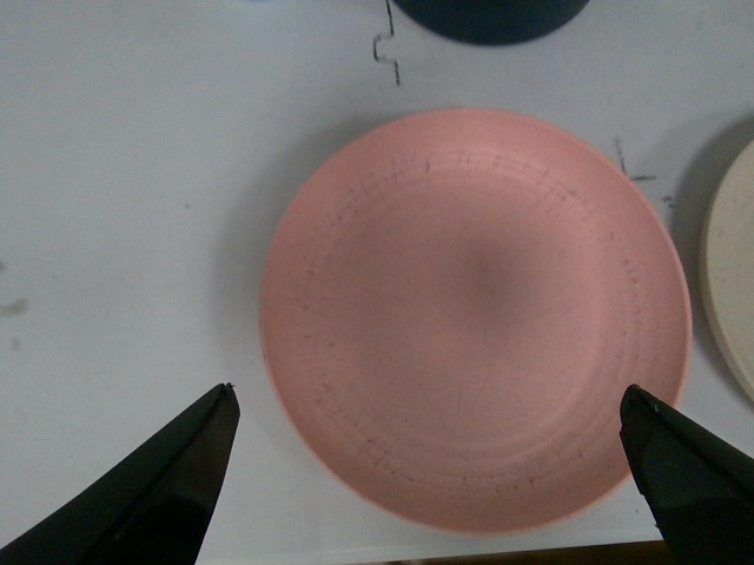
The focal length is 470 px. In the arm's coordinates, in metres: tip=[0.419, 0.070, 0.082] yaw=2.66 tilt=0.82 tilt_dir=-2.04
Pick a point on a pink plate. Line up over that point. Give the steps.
Pink plate: at (473, 285)
Going straight down, the gripper lands at: (389, 415)
Gap right in the image ≈ 0.048 m
Gap up in the image ≈ 0.075 m
Image right, in the arm's axes = (cos(yaw), sin(yaw)) = (cos(2.66), sin(2.66)) = (-0.886, 0.463)
Image up, in the arm's axes = (-sin(yaw), cos(yaw)) = (-0.463, -0.886)
Move = gap right * image right + gap up * image up = 0.048 * (-0.886, 0.463) + 0.075 * (-0.463, -0.886) = (-0.077, -0.044) m
Goal = tip + move = (0.419, 0.070) + (-0.077, -0.044) = (0.342, 0.026) m
Length of the move = sqrt((-0.077)^2 + (-0.044)^2) = 0.089 m
Lined up before moving (within 0.02 m)? 0.089 >= 0.02, so no
